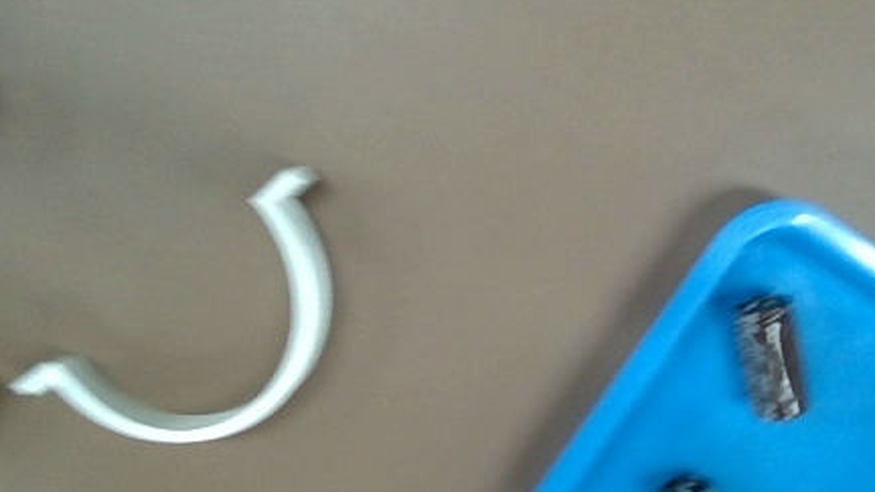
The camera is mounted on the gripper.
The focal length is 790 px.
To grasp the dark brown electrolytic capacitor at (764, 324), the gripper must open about 1.2 inches.
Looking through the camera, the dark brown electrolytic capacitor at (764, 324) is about 15.5 inches away.
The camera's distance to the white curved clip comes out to 16.7 inches.
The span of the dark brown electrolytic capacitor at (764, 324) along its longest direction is 2.5 inches.
